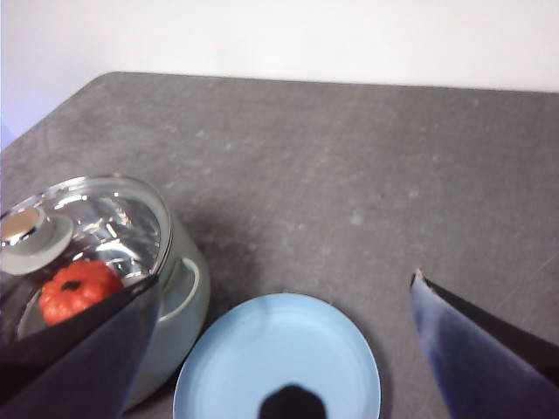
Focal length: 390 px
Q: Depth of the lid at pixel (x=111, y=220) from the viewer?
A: I'd say 49.1 centimeters.
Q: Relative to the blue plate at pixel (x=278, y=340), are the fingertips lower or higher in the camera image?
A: In the camera image, the fingertips appear higher than the blue plate at pixel (x=278, y=340).
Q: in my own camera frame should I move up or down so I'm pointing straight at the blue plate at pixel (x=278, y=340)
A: Down.
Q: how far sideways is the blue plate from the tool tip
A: Maybe 0.9 centimeters to the left.
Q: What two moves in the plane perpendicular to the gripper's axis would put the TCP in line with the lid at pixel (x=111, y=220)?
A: It's 21.7 centimeters to the left and 11.9 centimeters down in the gripper's frame.
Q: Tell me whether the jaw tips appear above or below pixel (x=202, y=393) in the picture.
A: The jaw tips appear above pixel (x=202, y=393) in the picture.
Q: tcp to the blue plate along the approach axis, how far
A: Around 23.4 centimeters to go.
